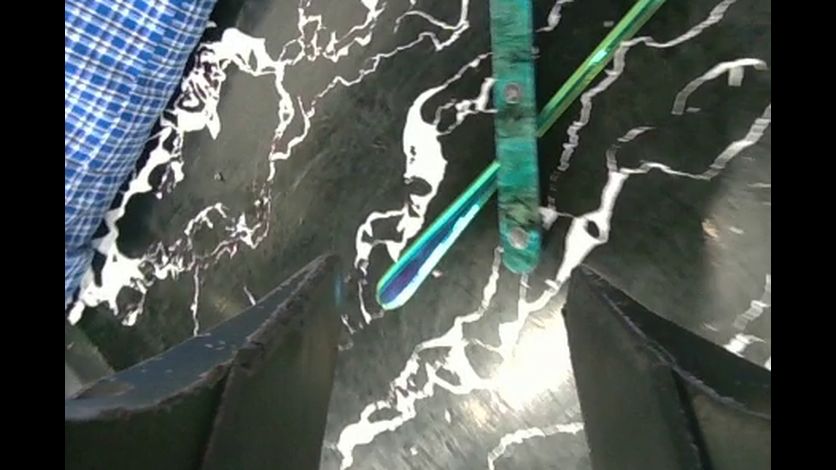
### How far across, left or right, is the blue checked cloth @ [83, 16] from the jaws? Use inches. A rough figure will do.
left 5

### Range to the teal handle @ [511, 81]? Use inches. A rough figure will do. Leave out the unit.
8

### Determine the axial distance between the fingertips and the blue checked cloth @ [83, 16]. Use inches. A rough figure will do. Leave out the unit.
4

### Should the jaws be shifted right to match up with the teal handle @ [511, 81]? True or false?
true

